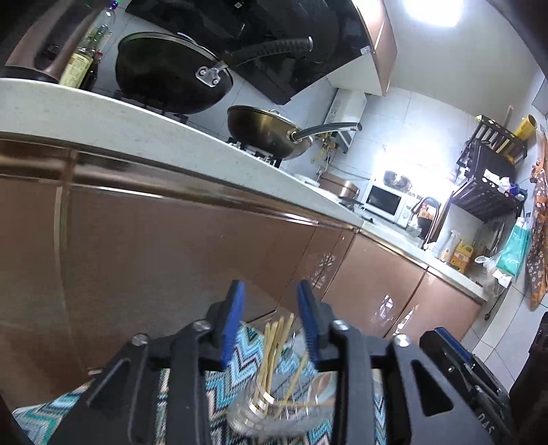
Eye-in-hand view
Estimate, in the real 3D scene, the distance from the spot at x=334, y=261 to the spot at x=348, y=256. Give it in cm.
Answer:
19.4 centimeters
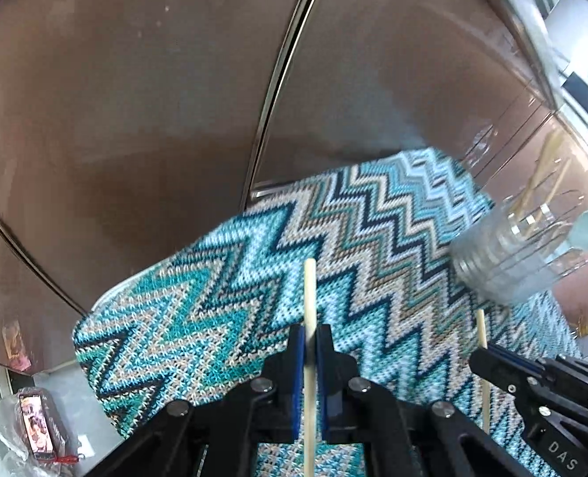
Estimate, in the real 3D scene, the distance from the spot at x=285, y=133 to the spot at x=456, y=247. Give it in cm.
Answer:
22.2 centimeters
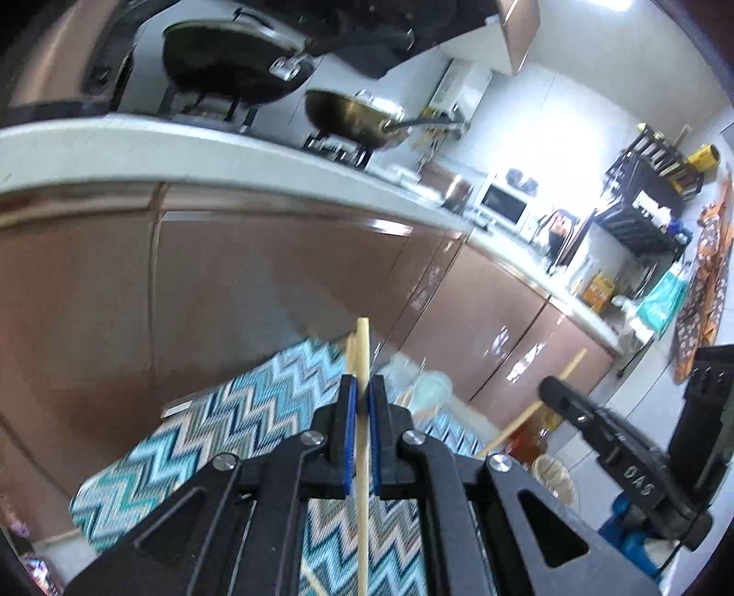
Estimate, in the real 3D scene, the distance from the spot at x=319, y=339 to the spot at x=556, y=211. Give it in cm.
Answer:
135.2 centimeters
